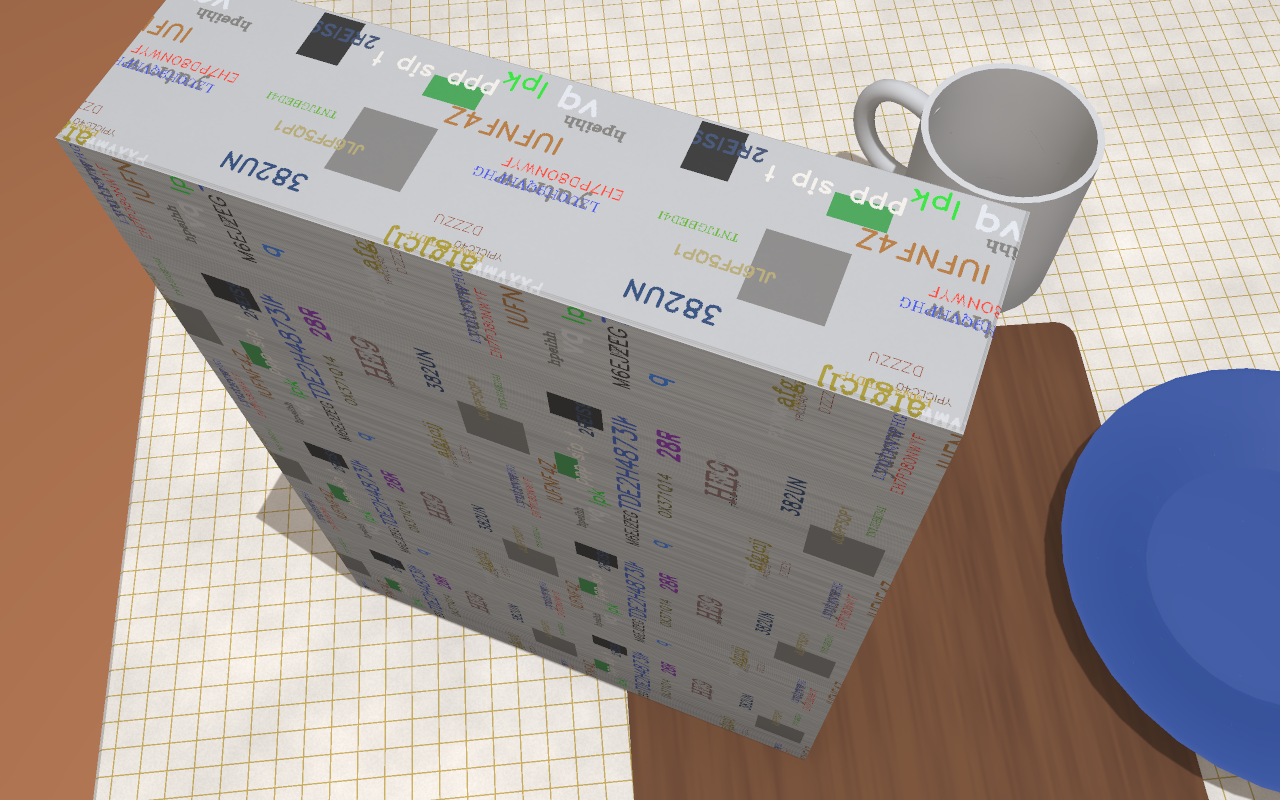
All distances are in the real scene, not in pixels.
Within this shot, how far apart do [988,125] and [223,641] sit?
40.6 centimetres

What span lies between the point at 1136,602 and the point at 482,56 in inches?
14.06

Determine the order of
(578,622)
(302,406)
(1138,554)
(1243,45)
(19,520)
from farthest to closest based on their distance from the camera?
(19,520) > (1243,45) > (1138,554) > (578,622) > (302,406)

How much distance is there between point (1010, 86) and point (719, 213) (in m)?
0.34

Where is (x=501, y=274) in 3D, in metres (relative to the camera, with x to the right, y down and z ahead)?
(-0.027, -0.024, 0.230)

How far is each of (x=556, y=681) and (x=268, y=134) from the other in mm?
288

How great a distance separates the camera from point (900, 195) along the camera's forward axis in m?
0.24

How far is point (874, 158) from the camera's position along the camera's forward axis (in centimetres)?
56.7

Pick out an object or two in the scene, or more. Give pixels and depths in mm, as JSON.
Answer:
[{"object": "mug", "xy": [999, 150], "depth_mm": 559}]

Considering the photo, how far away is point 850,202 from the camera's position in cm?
23.7

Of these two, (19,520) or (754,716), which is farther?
(19,520)

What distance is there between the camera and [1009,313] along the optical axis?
0.56 meters

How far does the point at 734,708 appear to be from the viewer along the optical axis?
1.421 ft

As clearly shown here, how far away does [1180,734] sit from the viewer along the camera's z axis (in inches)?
17.31

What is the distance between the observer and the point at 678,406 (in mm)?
246

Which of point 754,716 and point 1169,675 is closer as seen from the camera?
point 754,716

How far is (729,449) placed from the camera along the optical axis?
254 mm

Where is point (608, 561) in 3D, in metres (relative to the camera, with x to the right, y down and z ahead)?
(-0.009, 0.047, 0.347)
